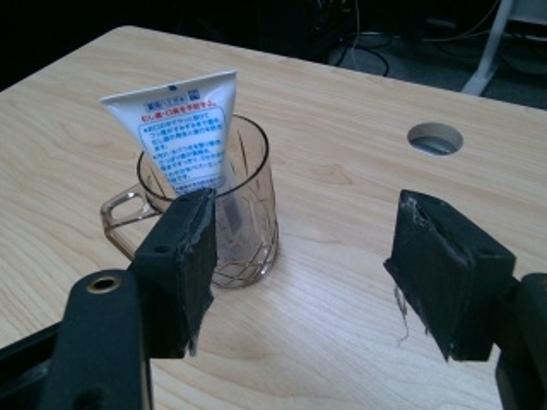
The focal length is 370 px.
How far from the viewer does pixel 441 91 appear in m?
0.398

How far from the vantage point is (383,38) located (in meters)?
1.820

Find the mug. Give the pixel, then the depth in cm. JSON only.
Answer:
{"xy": [243, 219], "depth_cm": 21.4}

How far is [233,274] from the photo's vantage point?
25.1 centimetres

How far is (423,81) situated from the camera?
154.5 cm

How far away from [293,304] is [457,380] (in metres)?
0.106

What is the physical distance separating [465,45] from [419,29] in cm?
26.6

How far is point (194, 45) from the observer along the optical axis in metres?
0.545

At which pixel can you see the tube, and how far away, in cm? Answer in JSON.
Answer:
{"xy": [182, 128], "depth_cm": 17.9}

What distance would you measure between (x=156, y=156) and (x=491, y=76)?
5.476 feet

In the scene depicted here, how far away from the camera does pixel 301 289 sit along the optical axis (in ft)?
0.857

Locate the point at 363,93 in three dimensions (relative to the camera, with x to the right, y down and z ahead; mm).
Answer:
(100, -125, 414)

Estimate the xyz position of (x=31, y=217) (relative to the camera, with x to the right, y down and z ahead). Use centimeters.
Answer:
(-22.3, 1.2, 34.1)

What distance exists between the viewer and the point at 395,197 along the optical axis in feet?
1.009

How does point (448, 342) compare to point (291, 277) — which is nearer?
point (448, 342)

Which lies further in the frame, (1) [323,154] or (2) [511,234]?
(1) [323,154]

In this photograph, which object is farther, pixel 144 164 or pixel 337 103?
pixel 337 103

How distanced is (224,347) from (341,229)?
0.403 feet

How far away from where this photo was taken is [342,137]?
0.366 meters
